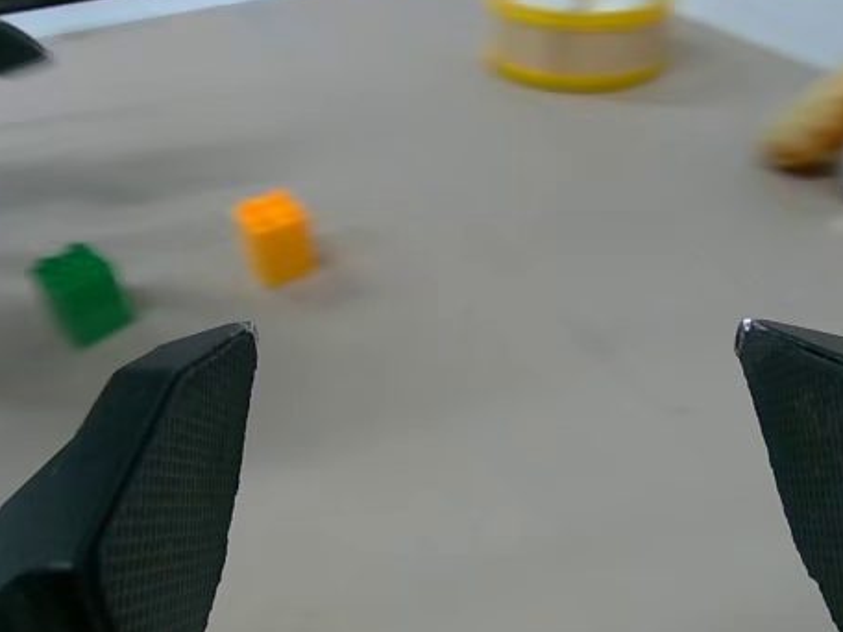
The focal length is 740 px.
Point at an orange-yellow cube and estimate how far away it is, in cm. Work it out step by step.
Location: (272, 222)
Edges: (264, 195), (292, 279)
Span in the image = sqrt((292 - 264)**2 + (279 - 195)**2) = 89 px
Physical span ~ 4.7 cm
Distance = focal length * physical span / span in the image = 740 * 4.7 / 89 = 39.1 cm
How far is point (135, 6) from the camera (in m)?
0.819
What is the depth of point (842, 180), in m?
0.445
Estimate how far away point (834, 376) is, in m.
0.078
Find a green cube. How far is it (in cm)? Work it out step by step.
Location: (87, 298)
Edges: (61, 252), (106, 336)
Span in the image = sqrt((106 - 61)**2 + (336 - 252)**2) = 95 px
Physical span ~ 4.6 cm
Distance = focal length * physical span / span in the image = 740 * 4.6 / 95 = 35.8 cm
